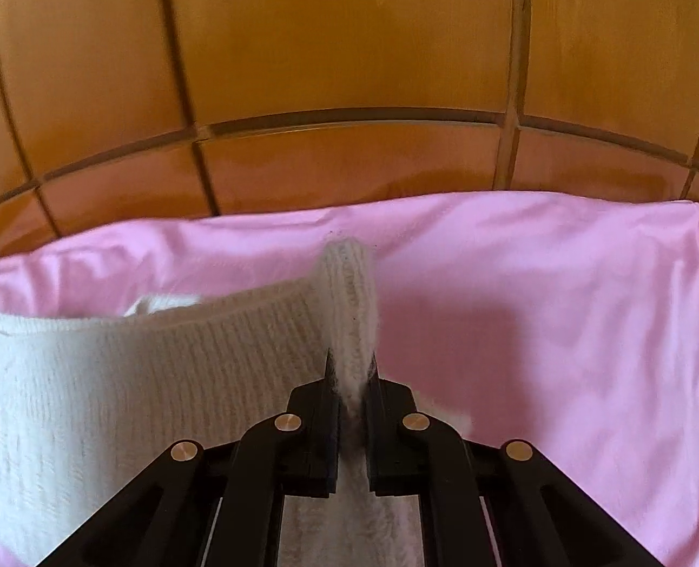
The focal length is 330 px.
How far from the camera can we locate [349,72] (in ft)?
0.96

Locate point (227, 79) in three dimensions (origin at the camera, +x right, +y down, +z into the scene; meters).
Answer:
(-0.133, -0.220, 0.296)

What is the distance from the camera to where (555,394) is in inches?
8.67

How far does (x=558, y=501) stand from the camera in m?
0.05

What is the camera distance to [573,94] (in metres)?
0.28

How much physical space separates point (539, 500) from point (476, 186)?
390 mm

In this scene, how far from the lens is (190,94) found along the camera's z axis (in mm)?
305

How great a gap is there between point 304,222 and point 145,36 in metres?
0.31

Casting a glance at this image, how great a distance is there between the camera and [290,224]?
391 mm

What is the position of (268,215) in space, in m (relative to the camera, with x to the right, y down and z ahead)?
(-0.103, -0.086, 0.410)

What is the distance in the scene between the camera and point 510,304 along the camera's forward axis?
0.28 m

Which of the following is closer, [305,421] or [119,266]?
[305,421]

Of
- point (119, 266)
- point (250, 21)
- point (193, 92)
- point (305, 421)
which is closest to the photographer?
point (305, 421)

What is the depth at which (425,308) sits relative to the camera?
11.41 inches

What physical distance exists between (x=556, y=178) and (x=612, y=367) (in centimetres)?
25.3

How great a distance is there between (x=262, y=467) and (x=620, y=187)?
1.738ft

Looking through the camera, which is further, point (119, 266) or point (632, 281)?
point (119, 266)

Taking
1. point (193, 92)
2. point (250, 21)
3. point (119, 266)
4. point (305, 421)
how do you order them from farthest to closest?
point (119, 266)
point (193, 92)
point (250, 21)
point (305, 421)

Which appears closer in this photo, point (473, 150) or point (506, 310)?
point (506, 310)

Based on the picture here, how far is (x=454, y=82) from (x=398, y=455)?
13.72 inches

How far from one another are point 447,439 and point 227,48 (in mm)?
377

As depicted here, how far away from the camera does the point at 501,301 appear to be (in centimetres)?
28.6

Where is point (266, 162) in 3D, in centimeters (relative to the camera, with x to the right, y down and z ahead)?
(-9.9, -14.3, 37.1)
